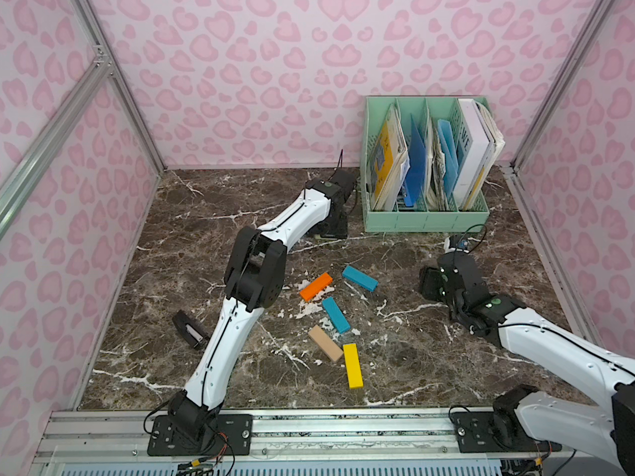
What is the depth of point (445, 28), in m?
0.939
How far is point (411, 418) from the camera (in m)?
0.779
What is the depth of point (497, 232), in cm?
107.0
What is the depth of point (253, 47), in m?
0.970
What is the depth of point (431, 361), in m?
0.842
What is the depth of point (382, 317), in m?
0.912
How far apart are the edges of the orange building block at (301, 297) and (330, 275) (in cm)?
9.2
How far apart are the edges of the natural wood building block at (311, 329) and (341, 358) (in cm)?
9.3
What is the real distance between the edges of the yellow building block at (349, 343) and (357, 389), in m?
0.095
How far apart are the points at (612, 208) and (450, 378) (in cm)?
55.8
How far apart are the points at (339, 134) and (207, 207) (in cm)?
46.4
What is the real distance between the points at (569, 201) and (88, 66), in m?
1.308
